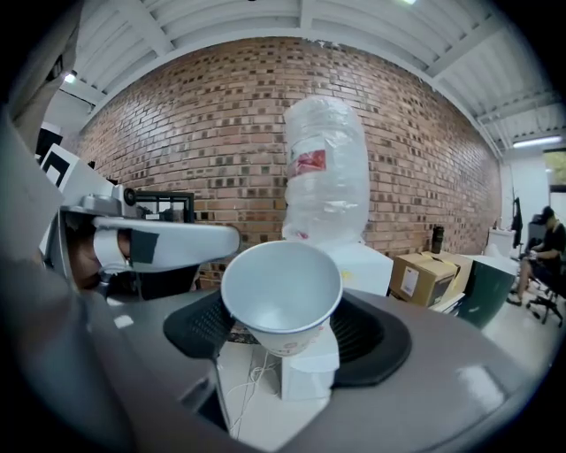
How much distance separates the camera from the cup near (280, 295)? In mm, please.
Around 97mm.
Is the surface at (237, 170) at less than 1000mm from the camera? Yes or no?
yes
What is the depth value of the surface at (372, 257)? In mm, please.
That's 297mm.
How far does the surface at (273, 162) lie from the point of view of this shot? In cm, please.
That's 65.4cm.
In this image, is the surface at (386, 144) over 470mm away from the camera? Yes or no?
yes
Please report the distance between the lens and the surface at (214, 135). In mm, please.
I'd estimate 627mm.
